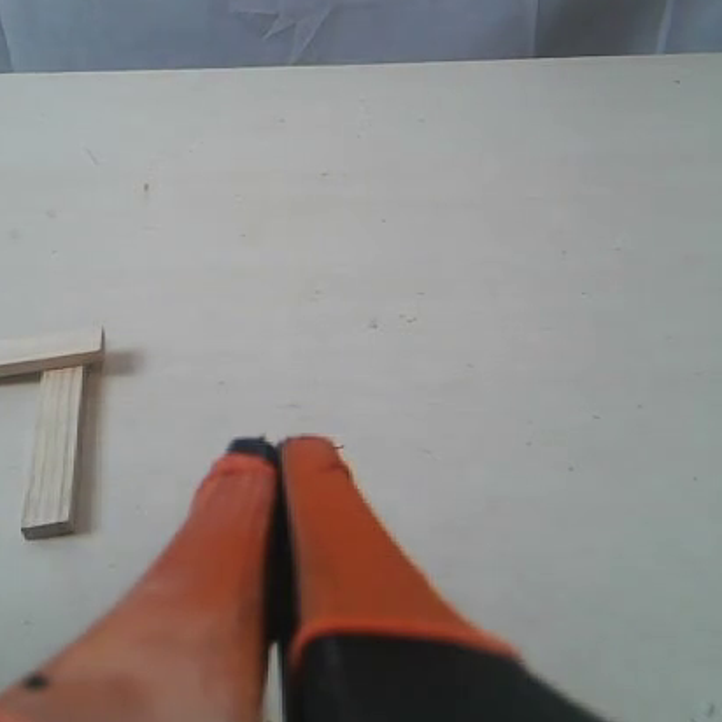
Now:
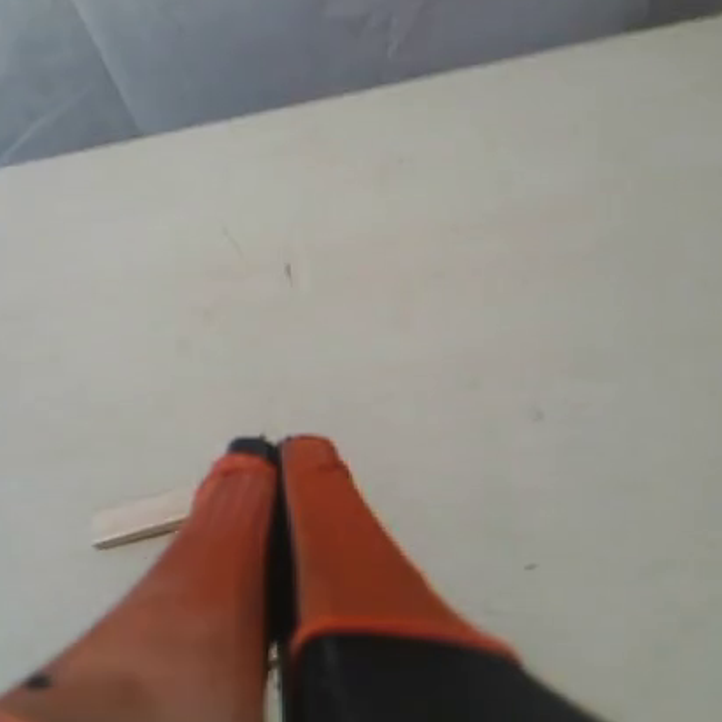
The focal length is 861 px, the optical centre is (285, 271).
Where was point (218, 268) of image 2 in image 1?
[69, 178]
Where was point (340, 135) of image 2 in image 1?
[225, 95]
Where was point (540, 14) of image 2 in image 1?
[434, 54]
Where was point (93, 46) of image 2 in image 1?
out of view
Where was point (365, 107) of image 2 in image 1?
[254, 79]
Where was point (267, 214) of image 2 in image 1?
[133, 143]
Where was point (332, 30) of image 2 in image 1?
[236, 27]
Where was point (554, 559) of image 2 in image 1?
[365, 444]
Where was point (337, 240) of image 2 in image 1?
[200, 171]
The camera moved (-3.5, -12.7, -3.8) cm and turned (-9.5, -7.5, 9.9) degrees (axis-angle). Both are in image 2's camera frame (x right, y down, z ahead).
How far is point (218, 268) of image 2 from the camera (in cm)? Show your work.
Same point in image 1: (69, 178)
Lens distortion: small
With the camera's turn undone = (69, 178) rotated by (9.5, 7.5, -9.9) degrees = (156, 64)
Disparity in y = 64 - 268 = -204 px
Pixels from centre = 64 - 271 = -207 px
Depth = (focal length * move down - pixels from centre * move ahead) / disparity = (861 * (-12.7) - (-207) * (-3.8)) / (-204) = (-10934.7 - 786.6) / (-204) = -11721.3 / (-204) = 57.5 cm
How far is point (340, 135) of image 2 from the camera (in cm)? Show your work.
Same point in image 1: (225, 95)
Lens distortion: small
With the camera's turn undone = (225, 95) rotated by (9.5, 7.5, -9.9) degrees = (294, -55)
Disparity in y = -55 - 135 = -190 px
Pixels from centre = -55 - 271 = -326 px
Depth = (focal length * move down - pixels from centre * move ahead) / disparity = (861 * (-12.7) - (-326) * (-3.8)) / (-190) = (-10934.7 - 1238.8) / (-190) = -12173.5 / (-190) = 64.1 cm
